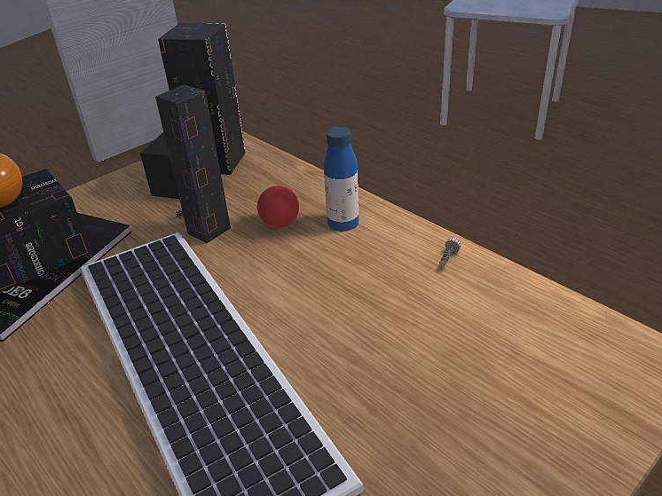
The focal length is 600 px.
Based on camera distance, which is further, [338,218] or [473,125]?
[473,125]

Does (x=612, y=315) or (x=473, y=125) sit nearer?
(x=612, y=315)

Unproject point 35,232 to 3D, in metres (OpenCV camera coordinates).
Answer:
(-0.348, -0.018, 0.707)

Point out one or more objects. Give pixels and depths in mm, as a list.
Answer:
- ball (278, 206): 774 mm
- keyboard (212, 387): 578 mm
- box (194, 161): 724 mm

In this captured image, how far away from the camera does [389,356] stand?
2.023 feet

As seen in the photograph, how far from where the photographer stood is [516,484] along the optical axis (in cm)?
49.7

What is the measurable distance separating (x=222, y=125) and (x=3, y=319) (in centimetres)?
39.2

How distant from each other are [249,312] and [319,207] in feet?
0.739

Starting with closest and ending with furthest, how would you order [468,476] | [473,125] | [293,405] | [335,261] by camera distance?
[468,476] → [293,405] → [335,261] → [473,125]

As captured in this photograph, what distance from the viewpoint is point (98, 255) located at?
0.774 meters

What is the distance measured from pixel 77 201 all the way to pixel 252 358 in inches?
17.86

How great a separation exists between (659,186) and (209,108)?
5.609 ft

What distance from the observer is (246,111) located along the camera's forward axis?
8.792 feet

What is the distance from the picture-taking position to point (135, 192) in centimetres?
90.5

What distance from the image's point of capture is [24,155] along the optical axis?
96.20 inches

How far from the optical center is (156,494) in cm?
50.7

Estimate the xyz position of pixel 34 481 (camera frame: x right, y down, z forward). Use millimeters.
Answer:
(-257, 202, 523)

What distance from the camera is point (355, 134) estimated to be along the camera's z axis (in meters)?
2.440
